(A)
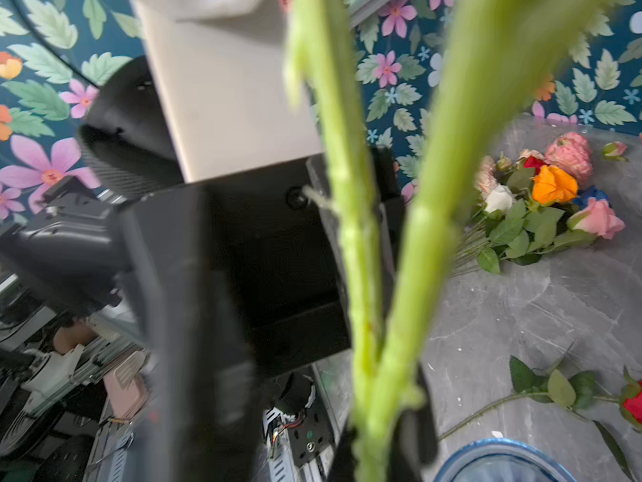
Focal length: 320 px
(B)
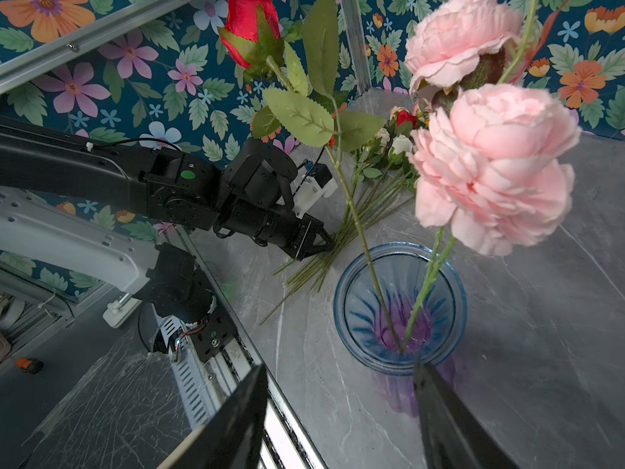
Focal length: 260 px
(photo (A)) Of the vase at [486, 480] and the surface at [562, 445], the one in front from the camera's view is the vase at [486, 480].
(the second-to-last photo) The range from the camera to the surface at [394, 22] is 670 mm.
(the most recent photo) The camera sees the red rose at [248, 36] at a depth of 229 mm.
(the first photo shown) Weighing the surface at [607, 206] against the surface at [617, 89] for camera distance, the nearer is the surface at [607, 206].
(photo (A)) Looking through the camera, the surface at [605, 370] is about 339 mm away.
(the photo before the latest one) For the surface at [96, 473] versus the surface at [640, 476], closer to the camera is the surface at [640, 476].
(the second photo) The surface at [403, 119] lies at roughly 619 mm from the camera.
